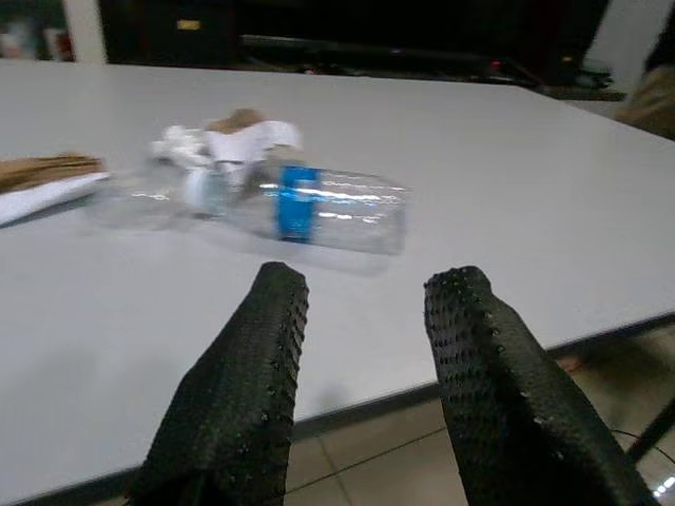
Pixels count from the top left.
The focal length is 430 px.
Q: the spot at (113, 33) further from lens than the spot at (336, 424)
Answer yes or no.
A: Yes.
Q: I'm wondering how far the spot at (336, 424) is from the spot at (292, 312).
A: About 5.5 inches, straight-line.
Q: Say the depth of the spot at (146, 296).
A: It's about 9.4 inches away.
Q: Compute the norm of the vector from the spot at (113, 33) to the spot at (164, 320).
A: Somewhere around 42.8 inches.
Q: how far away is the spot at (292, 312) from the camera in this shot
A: I'd estimate 3.3 inches.
